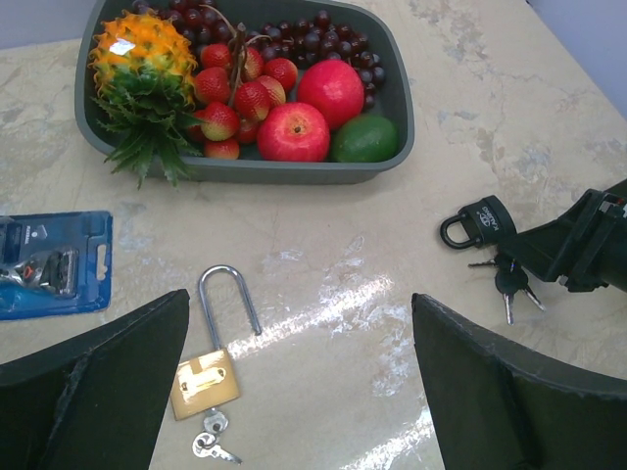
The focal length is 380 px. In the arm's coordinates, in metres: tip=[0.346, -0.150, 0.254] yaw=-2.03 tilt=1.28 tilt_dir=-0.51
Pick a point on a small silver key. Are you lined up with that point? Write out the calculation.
Small silver key: at (214, 423)
Where the gripper would land if it went straight down: (266, 369)
Error right in the picture ~ -0.043 m
Error up in the picture ~ -0.047 m
Picture right, in the arm's axes = (cos(yaw), sin(yaw)) = (cos(-2.03), sin(-2.03)) = (-0.443, -0.896)
Picture up, in the arm's axes = (-sin(yaw), cos(yaw)) = (0.896, -0.443)
Move = error right * picture right + error up * picture up = -0.043 * (-0.443, -0.896) + (-0.047) * (0.896, -0.443) = (-0.023, 0.059) m
Target = tip + move = (0.346, -0.150) + (-0.023, 0.059) = (0.323, -0.091) m
Distance to move = sqrt((-0.023)**2 + 0.059**2) = 0.063 m
Lined up (within 0.02 m)? 0.063 >= 0.02, so no
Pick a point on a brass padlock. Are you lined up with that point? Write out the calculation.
Brass padlock: at (206, 381)
Where the gripper would land if it went straight down: (266, 369)
Error right in the picture ~ -0.053 m
Error up in the picture ~ -0.013 m
Picture right, in the arm's axes = (cos(yaw), sin(yaw)) = (cos(-2.03), sin(-2.03)) = (-0.443, -0.896)
Picture up, in the arm's axes = (-sin(yaw), cos(yaw)) = (0.896, -0.443)
Move = error right * picture right + error up * picture up = -0.053 * (-0.443, -0.896) + (-0.013) * (0.896, -0.443) = (0.012, 0.053) m
Target = tip + move = (0.346, -0.150) + (0.012, 0.053) = (0.358, -0.097) m
Distance to move = sqrt(0.012**2 + 0.053**2) = 0.054 m
Lined up (within 0.02 m)? 0.054 >= 0.02, so no
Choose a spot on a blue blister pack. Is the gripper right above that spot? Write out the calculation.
Blue blister pack: at (55, 255)
Where the gripper would land if it went straight down: (266, 369)
Error right in the picture ~ -0.203 m
Error up in the picture ~ 0.095 m
Picture right, in the arm's axes = (cos(yaw), sin(yaw)) = (cos(-2.03), sin(-2.03)) = (-0.443, -0.896)
Picture up, in the arm's axes = (-sin(yaw), cos(yaw)) = (0.896, -0.443)
Move = error right * picture right + error up * picture up = -0.203 * (-0.443, -0.896) + 0.095 * (0.896, -0.443) = (0.175, 0.140) m
Target = tip + move = (0.346, -0.150) + (0.175, 0.140) = (0.521, -0.010) m
Distance to move = sqrt(0.175**2 + 0.140**2) = 0.224 m
Lined up (within 0.02 m)? 0.224 >= 0.02, so no
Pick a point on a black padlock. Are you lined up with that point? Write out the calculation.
Black padlock: at (486, 220)
Where the gripper would land if it went straight down: (266, 369)
Error right in the picture ~ 0.248 m
Error up in the picture ~ 0.168 m
Picture right, in the arm's axes = (cos(yaw), sin(yaw)) = (cos(-2.03), sin(-2.03)) = (-0.443, -0.896)
Picture up, in the arm's axes = (-sin(yaw), cos(yaw)) = (0.896, -0.443)
Move = error right * picture right + error up * picture up = 0.248 * (-0.443, -0.896) + 0.168 * (0.896, -0.443) = (0.041, -0.297) m
Target = tip + move = (0.346, -0.150) + (0.041, -0.297) = (0.387, -0.447) m
Distance to move = sqrt(0.041**2 + (-0.297)**2) = 0.300 m
Lined up (within 0.02 m)? 0.300 >= 0.02, so no
